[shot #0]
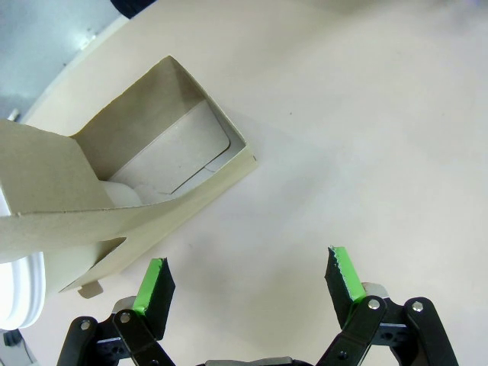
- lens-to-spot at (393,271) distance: 22.1cm.
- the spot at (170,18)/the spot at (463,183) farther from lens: The spot at (170,18).
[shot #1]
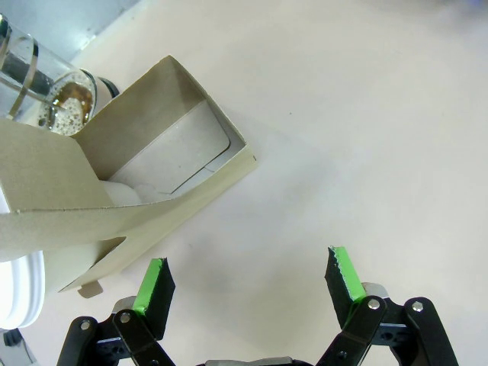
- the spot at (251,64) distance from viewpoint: 25.4cm.
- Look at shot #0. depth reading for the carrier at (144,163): 26.3cm.
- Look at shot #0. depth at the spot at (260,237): 24.2cm.
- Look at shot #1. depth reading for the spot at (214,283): 24.5cm.
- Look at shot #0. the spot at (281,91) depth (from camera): 24.8cm.
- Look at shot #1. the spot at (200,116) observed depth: 25.8cm.
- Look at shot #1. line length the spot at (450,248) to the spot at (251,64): 27.0cm.
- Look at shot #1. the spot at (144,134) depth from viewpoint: 24.5cm.
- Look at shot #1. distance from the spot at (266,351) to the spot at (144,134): 23.7cm.
